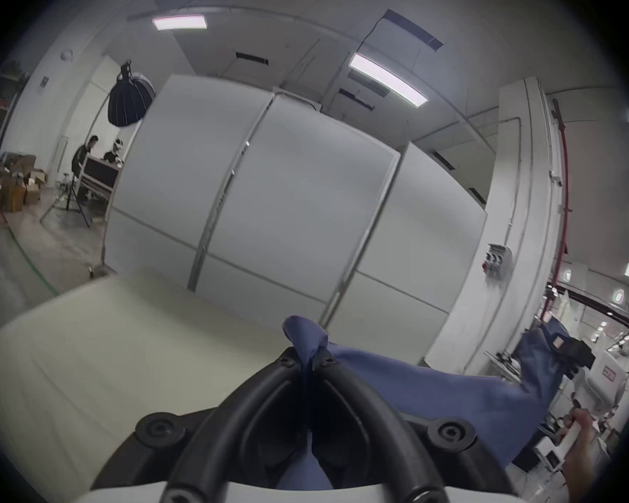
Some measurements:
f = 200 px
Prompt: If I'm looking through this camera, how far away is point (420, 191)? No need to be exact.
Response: 144 centimetres

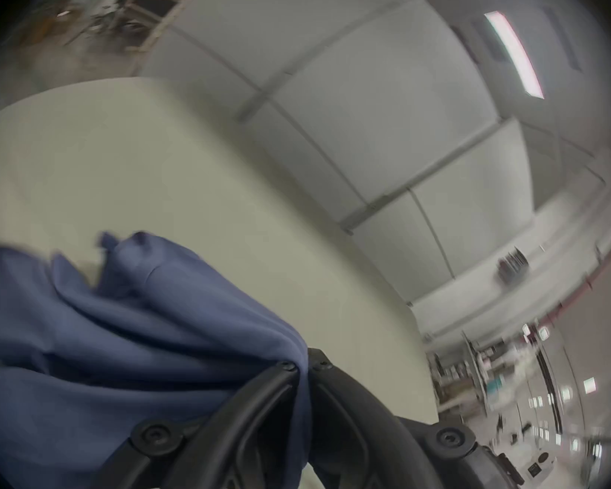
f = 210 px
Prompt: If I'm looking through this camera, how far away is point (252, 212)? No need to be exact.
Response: 51 centimetres

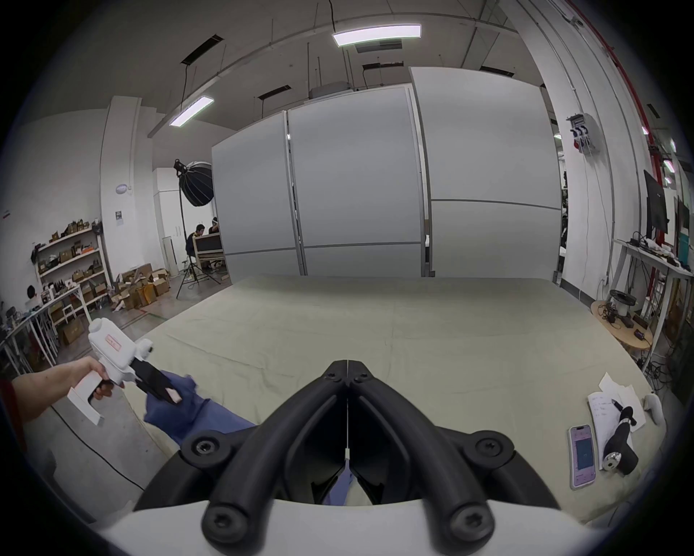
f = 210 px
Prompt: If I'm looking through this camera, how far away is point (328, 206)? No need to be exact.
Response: 151 centimetres

